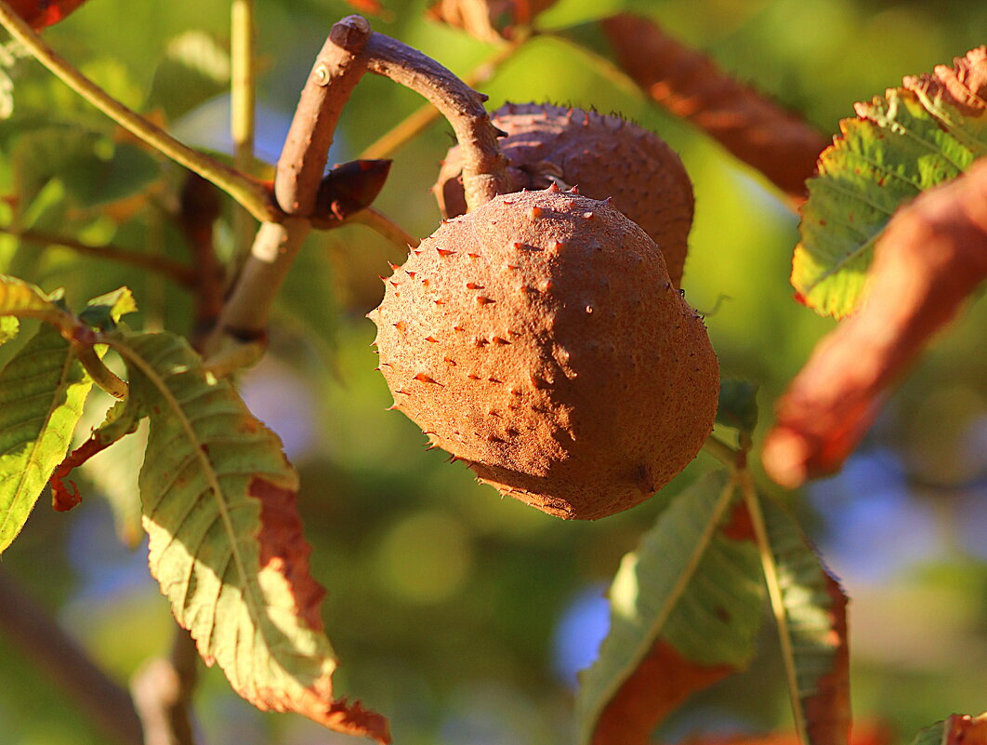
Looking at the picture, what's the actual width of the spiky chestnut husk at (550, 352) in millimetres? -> Approx. 49 millimeters.
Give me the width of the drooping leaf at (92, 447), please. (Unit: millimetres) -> Approx. 11 millimeters.
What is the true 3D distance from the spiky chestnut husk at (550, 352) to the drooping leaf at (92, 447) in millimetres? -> Approx. 74 millimeters.
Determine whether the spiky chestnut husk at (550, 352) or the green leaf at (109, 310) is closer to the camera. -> The spiky chestnut husk.
